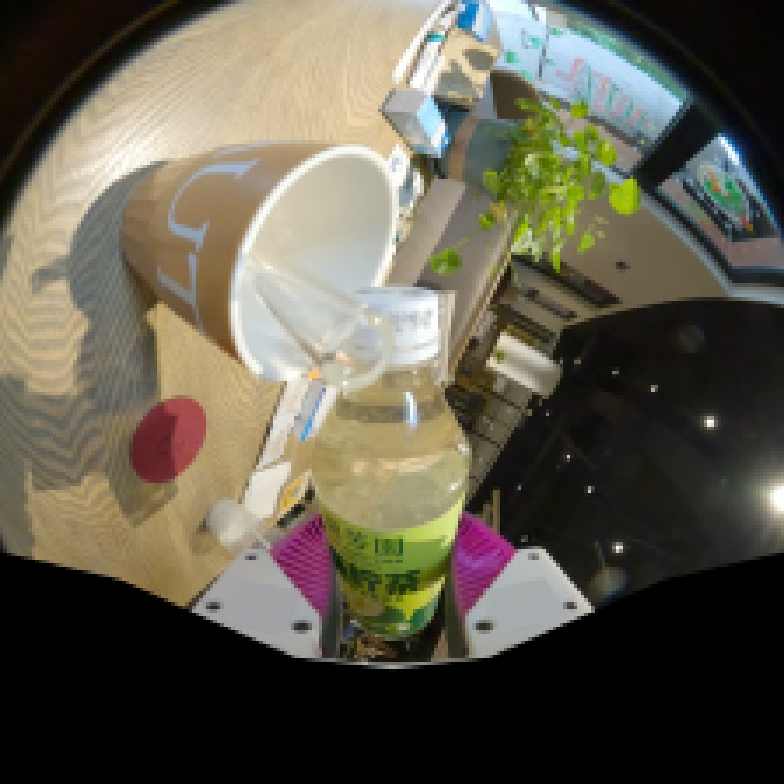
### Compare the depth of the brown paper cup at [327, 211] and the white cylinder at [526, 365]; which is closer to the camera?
The brown paper cup, by the look of it.

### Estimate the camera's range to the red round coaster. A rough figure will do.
It's 0.20 meters away.

